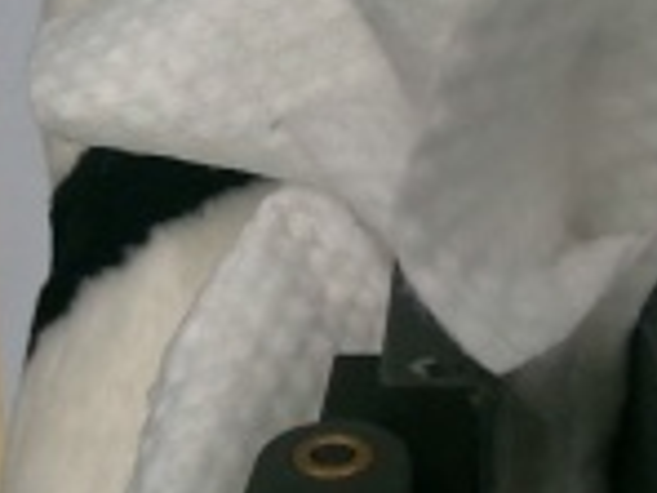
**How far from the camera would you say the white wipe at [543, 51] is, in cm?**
7.1 centimeters.

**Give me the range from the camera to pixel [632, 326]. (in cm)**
8.3 centimeters.

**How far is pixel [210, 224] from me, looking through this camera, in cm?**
12.9 centimeters.

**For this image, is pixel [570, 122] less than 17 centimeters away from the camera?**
Yes.

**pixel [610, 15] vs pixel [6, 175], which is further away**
Pixel [6, 175].

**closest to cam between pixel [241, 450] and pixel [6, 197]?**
Pixel [241, 450].

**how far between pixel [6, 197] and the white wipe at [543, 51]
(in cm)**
24.4 centimeters.

